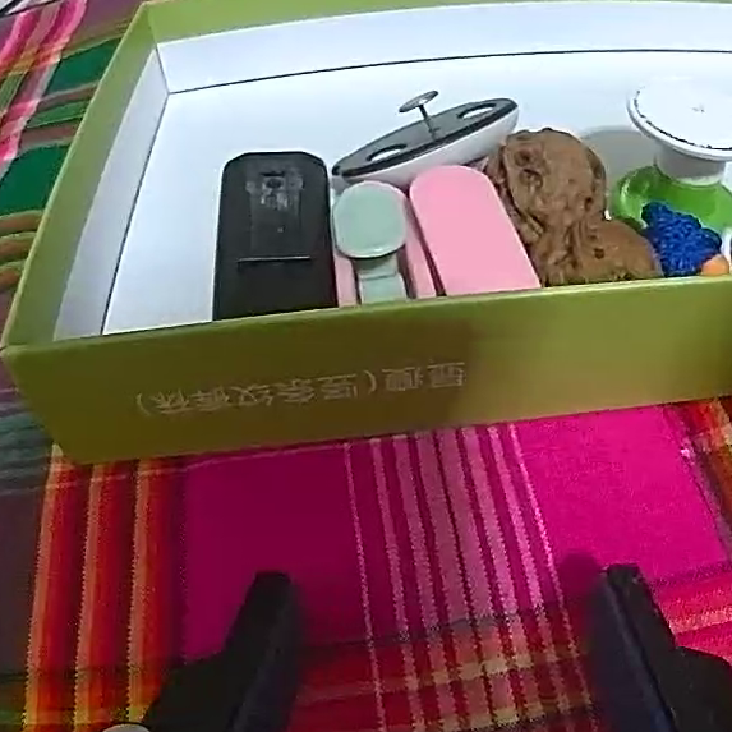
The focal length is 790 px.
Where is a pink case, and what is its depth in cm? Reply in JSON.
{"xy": [456, 211], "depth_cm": 15.3}
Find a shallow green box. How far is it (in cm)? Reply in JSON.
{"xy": [343, 44], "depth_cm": 22.7}
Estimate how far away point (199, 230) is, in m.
0.190
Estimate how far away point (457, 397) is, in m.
0.143
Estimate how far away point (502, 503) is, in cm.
13.9
